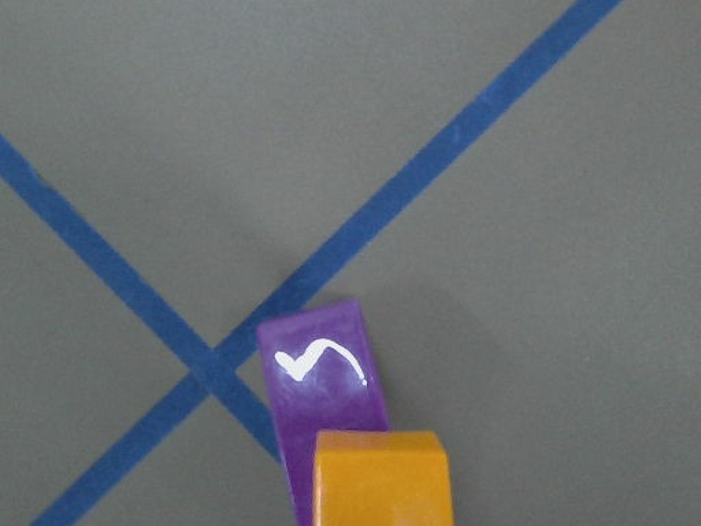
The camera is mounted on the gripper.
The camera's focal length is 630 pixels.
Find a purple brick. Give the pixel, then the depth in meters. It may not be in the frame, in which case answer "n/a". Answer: <321, 385>, 0.18 m
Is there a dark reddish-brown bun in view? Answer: No
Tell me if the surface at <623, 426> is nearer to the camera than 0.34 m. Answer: Yes
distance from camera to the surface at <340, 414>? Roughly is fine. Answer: 0.18 m
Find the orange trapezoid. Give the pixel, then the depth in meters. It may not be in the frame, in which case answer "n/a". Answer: <385, 510>, 0.15 m
